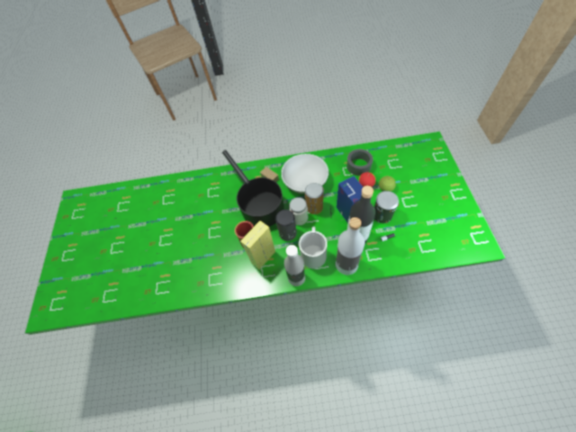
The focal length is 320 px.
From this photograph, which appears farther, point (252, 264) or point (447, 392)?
point (447, 392)

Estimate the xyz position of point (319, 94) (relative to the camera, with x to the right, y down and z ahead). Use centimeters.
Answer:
(25.5, -100.0, 265.0)

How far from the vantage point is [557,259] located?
1811 millimetres

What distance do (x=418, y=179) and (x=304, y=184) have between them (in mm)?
450

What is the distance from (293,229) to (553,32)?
1.721 m

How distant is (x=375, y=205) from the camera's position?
113.7cm

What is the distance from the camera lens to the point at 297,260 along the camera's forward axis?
0.954 metres

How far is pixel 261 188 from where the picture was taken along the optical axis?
1278 millimetres

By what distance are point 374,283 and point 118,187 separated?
4.557 feet

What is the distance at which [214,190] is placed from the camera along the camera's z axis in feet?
4.355

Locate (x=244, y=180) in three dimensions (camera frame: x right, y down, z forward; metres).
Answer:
(-0.165, -0.134, 1.221)

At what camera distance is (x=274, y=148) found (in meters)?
2.391

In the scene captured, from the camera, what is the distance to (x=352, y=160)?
1.344 m

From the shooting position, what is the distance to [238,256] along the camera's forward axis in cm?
116.9

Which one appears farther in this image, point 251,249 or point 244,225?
point 244,225

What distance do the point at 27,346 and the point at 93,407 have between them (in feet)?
1.845
